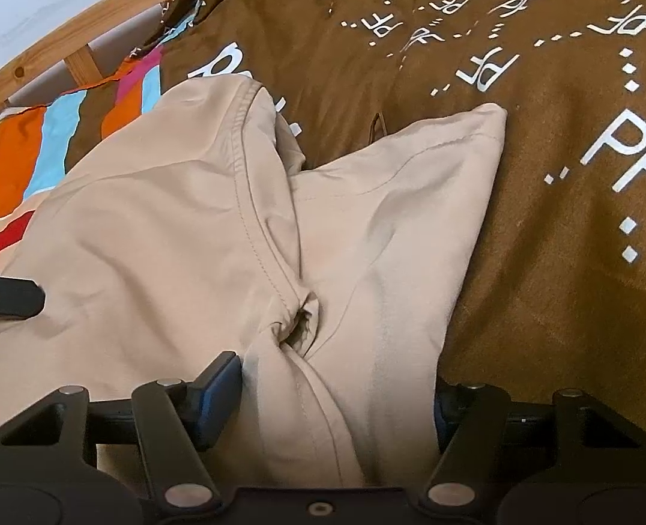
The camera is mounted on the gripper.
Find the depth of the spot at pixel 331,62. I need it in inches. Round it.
about 13 in
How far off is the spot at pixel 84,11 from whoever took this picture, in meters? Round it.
about 0.57 m
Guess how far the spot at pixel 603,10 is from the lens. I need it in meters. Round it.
about 0.15 m
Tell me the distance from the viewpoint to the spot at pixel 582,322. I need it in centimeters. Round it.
about 11 cm
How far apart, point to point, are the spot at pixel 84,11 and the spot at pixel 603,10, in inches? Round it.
about 28 in
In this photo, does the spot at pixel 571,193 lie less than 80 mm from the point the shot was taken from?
no
